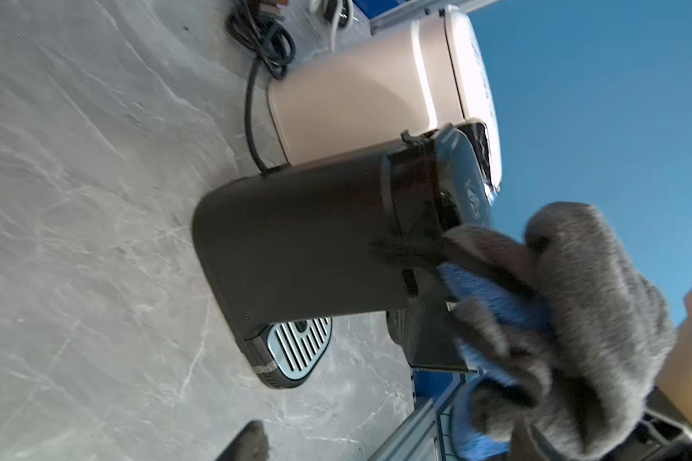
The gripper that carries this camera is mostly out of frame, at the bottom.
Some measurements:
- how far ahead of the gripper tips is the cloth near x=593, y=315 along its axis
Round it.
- 2 inches
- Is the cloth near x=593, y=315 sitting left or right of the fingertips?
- right
